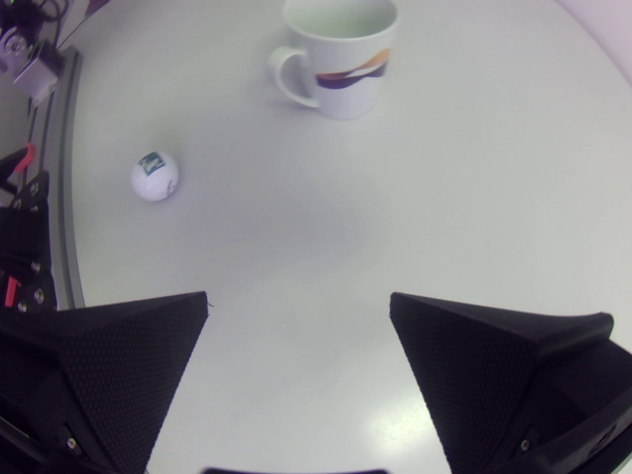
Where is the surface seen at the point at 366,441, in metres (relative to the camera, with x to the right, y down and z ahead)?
(0.040, 0.155, 0.188)

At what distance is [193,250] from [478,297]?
0.753ft

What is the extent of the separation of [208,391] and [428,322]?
0.634 feet

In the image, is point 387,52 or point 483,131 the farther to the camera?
point 483,131

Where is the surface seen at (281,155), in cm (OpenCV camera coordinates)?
(-2.9, -6.8, 24.6)

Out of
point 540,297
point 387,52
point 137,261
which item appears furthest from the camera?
point 137,261

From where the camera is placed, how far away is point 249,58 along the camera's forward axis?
277mm

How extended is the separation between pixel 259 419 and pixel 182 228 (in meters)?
0.168

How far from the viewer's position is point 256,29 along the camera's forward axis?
0.289 meters

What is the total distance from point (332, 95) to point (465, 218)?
0.144m

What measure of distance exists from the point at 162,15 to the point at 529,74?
1.703 ft

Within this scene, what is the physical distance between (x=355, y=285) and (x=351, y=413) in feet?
0.323

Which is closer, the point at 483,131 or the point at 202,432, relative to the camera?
the point at 202,432

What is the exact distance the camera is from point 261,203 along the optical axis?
0.778 ft

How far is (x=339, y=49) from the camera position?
16.3cm

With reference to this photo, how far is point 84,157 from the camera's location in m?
0.270

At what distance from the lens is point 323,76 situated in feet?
0.632

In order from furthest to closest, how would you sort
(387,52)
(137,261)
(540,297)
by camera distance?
1. (137,261)
2. (540,297)
3. (387,52)

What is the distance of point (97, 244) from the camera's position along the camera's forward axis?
0.242 metres

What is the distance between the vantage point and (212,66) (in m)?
0.280

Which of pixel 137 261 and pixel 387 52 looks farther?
pixel 137 261

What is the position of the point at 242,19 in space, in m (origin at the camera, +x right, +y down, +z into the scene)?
(-0.090, -0.272, 0.298)

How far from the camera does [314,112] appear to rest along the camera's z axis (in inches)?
9.98
